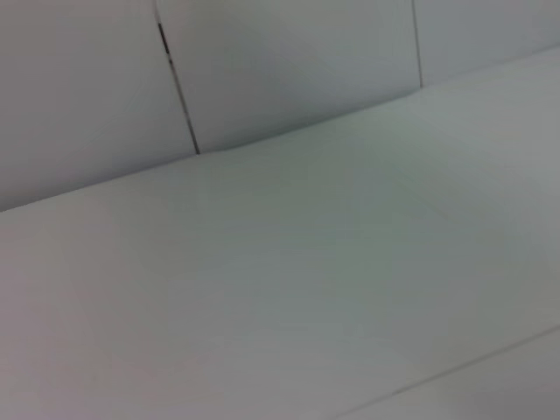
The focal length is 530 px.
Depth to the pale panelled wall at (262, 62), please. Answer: 0.810 m
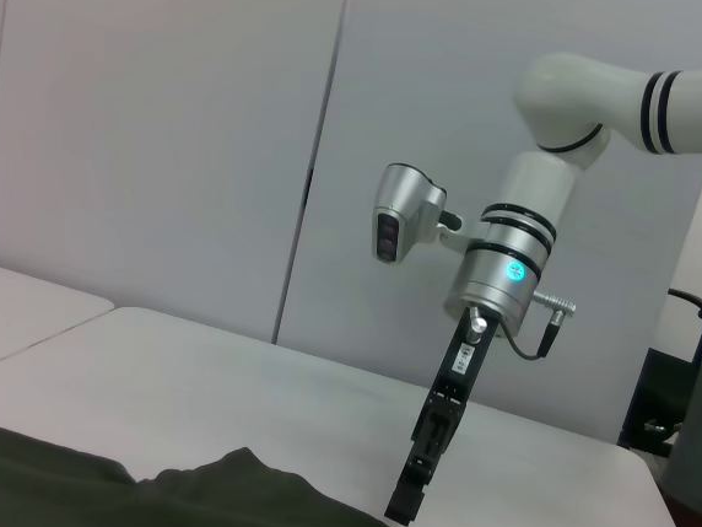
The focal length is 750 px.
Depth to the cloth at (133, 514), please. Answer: 0.449 m
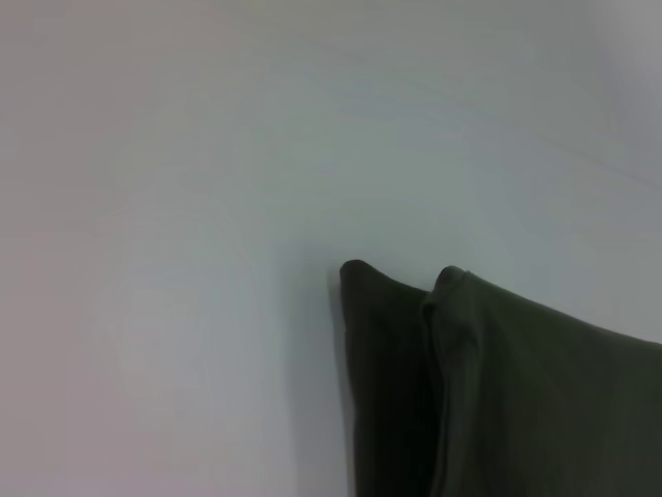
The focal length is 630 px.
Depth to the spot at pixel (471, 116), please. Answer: 0.415 m
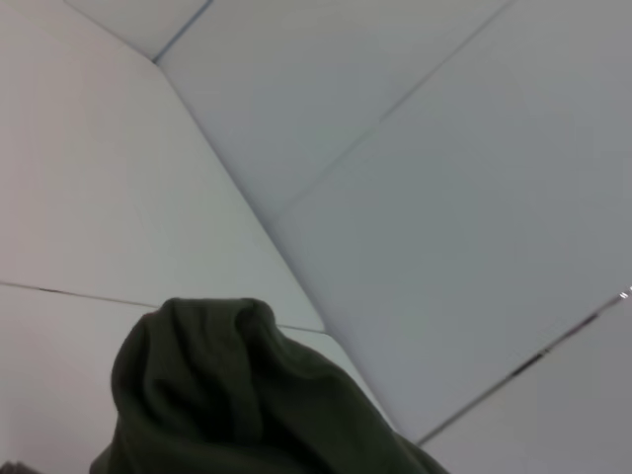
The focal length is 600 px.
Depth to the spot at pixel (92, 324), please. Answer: 0.431 m
